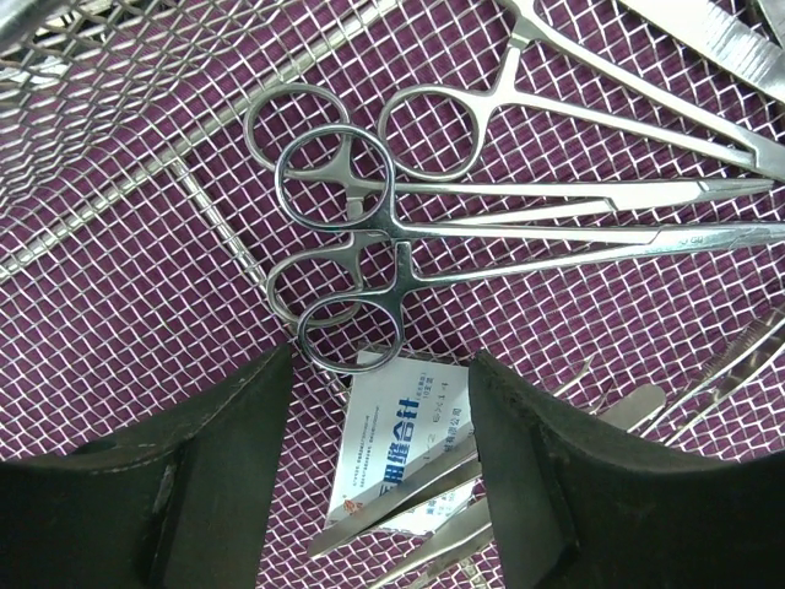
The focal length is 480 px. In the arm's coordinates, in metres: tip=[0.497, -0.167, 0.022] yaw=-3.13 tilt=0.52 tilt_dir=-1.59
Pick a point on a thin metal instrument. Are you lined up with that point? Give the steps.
Thin metal instrument: at (762, 156)
Where the gripper would land: (377, 358)
Error right in the picture: about 0.103 m
Error up in the picture: about 0.061 m
Picture right, in the arm's axes = (cos(yaw), sin(yaw)) = (cos(-3.13), sin(-3.13)) = (-1.000, -0.012)
Picture up, in the arm's axes = (-sin(yaw), cos(yaw)) = (0.012, -1.000)
Move = error right * picture right + error up * picture up = 0.103 * (-1.000, -0.012) + 0.061 * (0.012, -1.000) = (-0.102, -0.062) m
Goal = tip + move = (0.497, -0.167) + (-0.102, -0.062) = (0.395, -0.229) m
Length of the move = sqrt((-0.102)^2 + (-0.062)^2) = 0.119 m
Lined up (within 0.02 m)? 0.119 >= 0.02, so no
